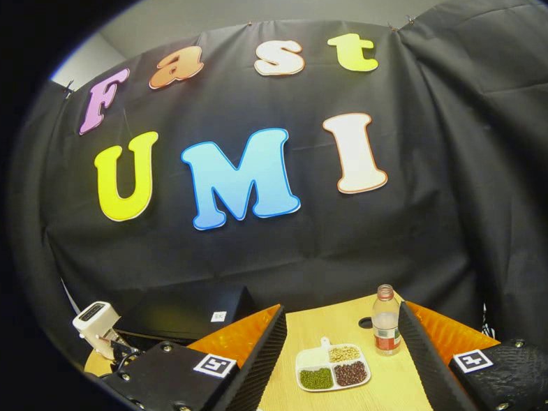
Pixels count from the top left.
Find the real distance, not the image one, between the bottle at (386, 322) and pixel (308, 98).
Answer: Roughly 760 mm in a straight line.
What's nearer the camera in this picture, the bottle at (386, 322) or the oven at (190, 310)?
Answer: The bottle, it seems.
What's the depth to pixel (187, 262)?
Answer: About 655 mm.
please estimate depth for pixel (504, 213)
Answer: 412 mm.
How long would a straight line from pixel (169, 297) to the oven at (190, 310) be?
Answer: Just about 135 mm.
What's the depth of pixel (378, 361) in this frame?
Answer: About 316 mm from the camera.
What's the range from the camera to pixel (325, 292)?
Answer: It's 610 mm away.
